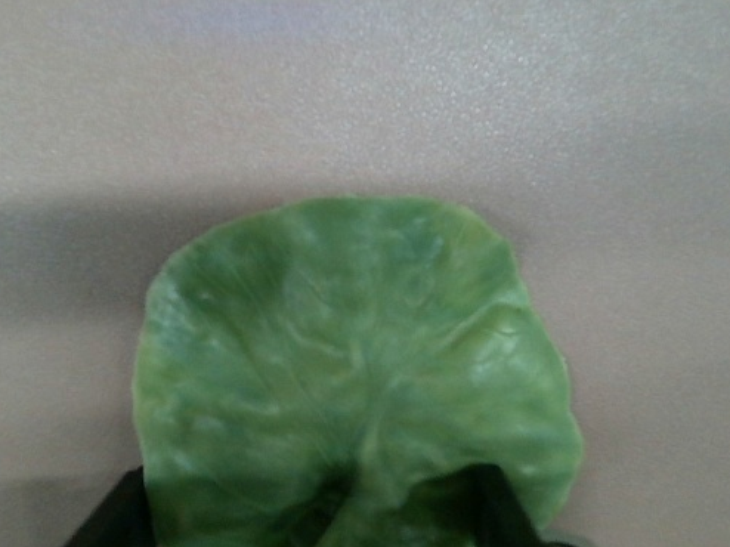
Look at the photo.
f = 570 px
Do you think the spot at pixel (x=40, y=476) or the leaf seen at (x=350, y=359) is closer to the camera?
leaf seen at (x=350, y=359)
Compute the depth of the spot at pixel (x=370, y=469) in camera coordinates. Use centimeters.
12.2
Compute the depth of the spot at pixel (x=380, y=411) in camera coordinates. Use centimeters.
12.1
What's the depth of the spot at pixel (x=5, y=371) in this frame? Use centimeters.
13.7
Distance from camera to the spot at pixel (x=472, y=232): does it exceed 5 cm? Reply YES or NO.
YES.
